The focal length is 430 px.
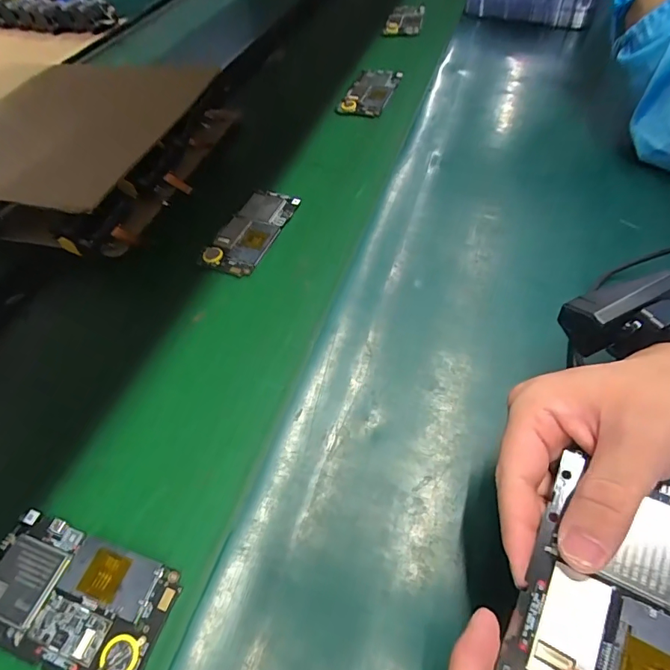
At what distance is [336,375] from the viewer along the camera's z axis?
13.07 inches

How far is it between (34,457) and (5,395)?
3.74 inches

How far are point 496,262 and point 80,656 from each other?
1.376 feet

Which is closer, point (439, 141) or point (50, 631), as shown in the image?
point (50, 631)

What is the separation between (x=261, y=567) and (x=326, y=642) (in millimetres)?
53

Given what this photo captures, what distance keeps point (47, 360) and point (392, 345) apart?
0.541m

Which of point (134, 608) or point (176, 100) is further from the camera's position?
point (176, 100)

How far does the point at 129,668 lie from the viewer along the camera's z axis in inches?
9.21

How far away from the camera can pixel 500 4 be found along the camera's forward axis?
73.0 centimetres

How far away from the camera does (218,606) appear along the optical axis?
0.801 ft

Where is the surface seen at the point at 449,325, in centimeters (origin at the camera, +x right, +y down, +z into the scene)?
(9.7, -0.8, 36.1)

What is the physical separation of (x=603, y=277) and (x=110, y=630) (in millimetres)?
450

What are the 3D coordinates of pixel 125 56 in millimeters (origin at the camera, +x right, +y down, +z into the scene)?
(-440, -584, 898)

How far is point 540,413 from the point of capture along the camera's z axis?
0.215m

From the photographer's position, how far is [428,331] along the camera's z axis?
1.176 feet

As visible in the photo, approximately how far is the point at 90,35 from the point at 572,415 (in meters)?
1.082

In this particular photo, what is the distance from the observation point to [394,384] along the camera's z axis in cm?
33.0

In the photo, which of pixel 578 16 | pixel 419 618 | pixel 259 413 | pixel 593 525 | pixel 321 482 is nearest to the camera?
pixel 593 525

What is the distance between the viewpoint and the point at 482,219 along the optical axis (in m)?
0.441

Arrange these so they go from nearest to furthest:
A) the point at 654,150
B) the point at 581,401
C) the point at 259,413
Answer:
1. the point at 581,401
2. the point at 259,413
3. the point at 654,150

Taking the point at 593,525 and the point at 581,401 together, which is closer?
the point at 593,525

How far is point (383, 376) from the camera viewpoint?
0.334 meters

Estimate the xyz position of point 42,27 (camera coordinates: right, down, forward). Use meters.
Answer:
(-0.606, -0.638, 0.888)
